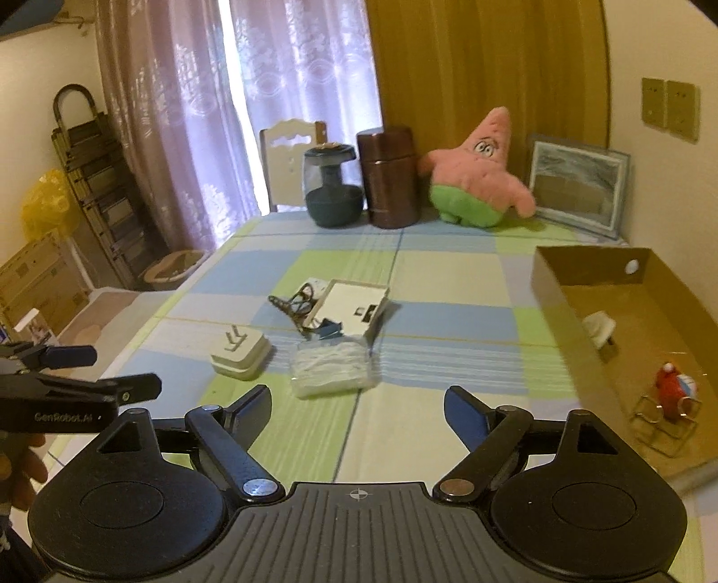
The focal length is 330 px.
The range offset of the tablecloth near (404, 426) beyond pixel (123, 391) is 13 cm.
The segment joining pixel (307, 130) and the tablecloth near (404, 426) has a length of 123 cm.
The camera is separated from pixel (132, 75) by 128 cm.
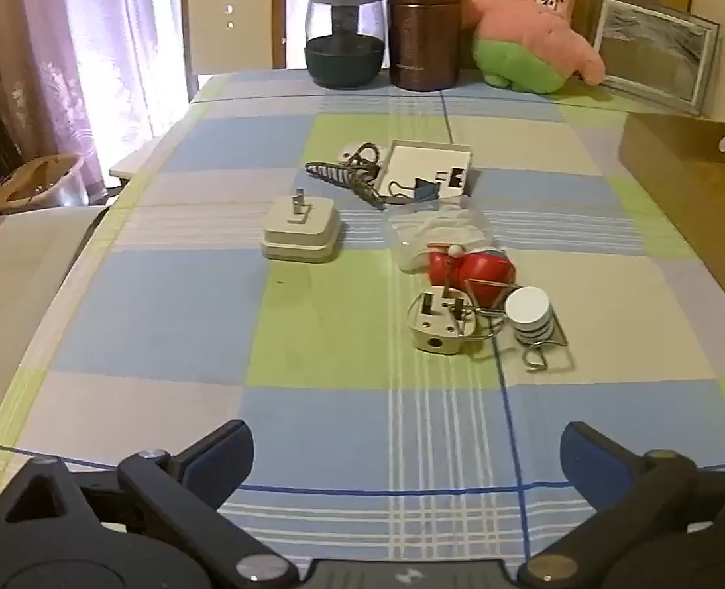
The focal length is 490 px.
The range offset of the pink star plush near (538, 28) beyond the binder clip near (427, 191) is 17 cm.
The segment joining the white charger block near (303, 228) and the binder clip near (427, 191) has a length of 12 cm.
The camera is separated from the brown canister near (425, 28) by 64 cm.
